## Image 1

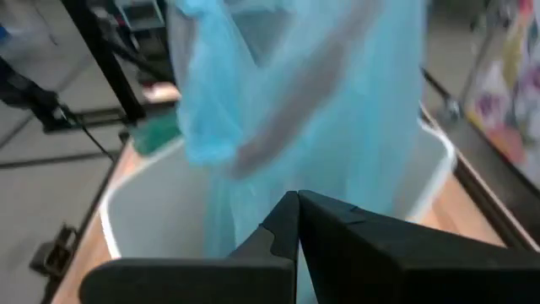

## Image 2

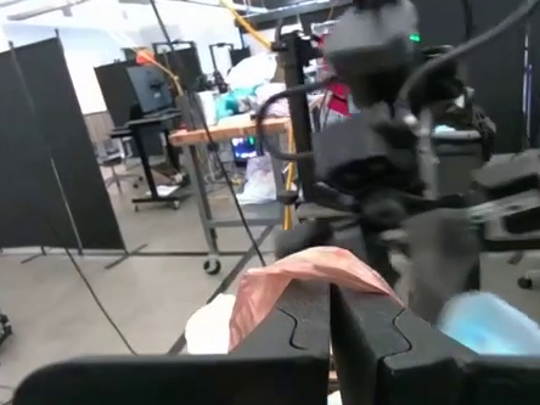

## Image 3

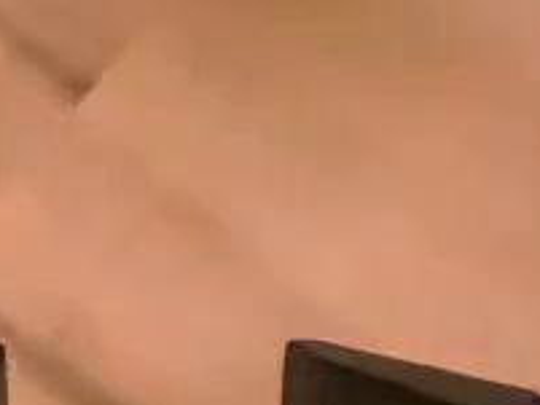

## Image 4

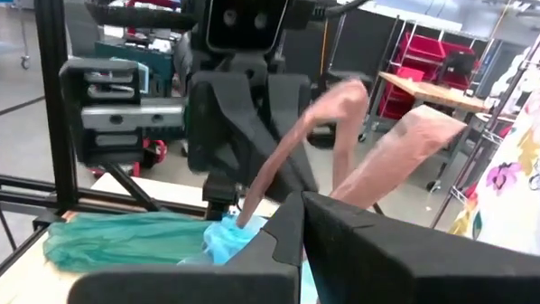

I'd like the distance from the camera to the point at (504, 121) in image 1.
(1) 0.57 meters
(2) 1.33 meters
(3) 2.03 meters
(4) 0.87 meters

2

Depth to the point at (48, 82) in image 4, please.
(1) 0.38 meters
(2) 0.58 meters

2

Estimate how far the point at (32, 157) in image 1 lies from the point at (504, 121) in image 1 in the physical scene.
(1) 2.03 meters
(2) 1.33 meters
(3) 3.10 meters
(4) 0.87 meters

3

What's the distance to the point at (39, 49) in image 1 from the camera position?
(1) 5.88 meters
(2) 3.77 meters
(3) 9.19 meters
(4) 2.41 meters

2

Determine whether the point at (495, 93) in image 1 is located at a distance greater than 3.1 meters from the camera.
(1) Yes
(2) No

2

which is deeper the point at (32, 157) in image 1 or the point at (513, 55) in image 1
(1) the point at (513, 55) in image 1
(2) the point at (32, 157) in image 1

2

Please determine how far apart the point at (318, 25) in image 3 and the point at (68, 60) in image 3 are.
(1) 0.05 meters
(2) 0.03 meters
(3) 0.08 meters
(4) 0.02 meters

3

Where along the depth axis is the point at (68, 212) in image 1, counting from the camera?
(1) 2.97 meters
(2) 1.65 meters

2

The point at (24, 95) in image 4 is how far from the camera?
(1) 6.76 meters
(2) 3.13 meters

2

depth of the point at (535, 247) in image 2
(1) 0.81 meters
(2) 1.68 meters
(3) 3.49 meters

1

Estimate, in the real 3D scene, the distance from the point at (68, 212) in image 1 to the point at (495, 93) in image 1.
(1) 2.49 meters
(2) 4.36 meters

1

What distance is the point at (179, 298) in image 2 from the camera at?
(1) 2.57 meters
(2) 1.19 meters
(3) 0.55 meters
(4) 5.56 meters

1

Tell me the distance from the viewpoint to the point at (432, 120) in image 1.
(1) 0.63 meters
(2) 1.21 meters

1

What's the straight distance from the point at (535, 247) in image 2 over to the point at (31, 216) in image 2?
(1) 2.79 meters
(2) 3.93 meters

2

